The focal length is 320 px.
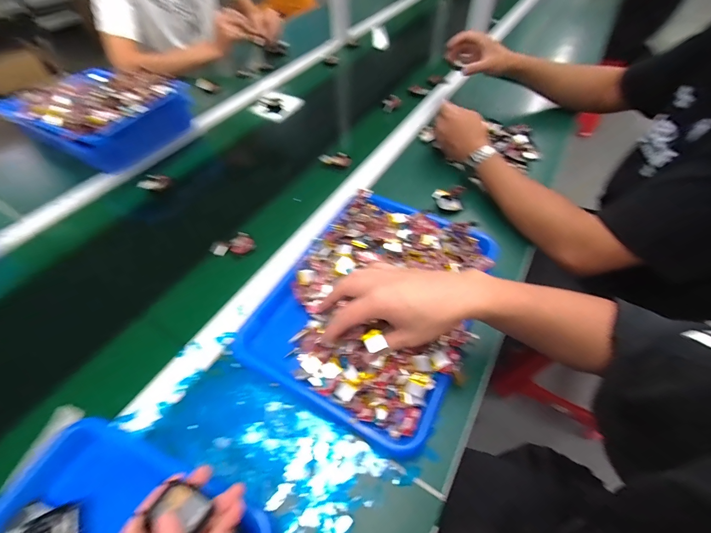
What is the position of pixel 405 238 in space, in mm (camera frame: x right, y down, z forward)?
(76, -43, 488)

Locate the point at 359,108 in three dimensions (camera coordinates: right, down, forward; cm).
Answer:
(1.7, -61.1, 123.0)

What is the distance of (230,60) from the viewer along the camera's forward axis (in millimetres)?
1046

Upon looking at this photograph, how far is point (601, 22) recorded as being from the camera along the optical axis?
52.91 inches

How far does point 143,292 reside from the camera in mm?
606

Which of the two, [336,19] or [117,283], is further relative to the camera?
[336,19]

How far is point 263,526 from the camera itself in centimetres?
28.1

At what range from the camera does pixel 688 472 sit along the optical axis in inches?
8.36

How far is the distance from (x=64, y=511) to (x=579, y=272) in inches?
25.89

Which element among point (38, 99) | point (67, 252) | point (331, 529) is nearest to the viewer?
point (331, 529)

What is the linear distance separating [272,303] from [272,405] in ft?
0.410

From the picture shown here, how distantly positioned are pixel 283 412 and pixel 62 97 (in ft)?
2.402

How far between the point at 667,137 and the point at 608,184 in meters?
0.143

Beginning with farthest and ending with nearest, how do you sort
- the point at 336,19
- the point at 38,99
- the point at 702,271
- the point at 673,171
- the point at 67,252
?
the point at 336,19
the point at 38,99
the point at 67,252
the point at 702,271
the point at 673,171

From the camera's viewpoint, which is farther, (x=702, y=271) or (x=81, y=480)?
(x=702, y=271)

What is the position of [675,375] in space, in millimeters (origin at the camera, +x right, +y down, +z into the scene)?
(262, 89, 261)

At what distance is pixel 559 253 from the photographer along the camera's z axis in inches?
18.42

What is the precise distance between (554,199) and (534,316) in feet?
0.778

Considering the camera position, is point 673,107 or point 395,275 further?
point 673,107

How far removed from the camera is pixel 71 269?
54.2 centimetres

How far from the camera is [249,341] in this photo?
39.3cm

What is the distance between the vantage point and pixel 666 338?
0.934 ft

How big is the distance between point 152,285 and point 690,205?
84.6cm
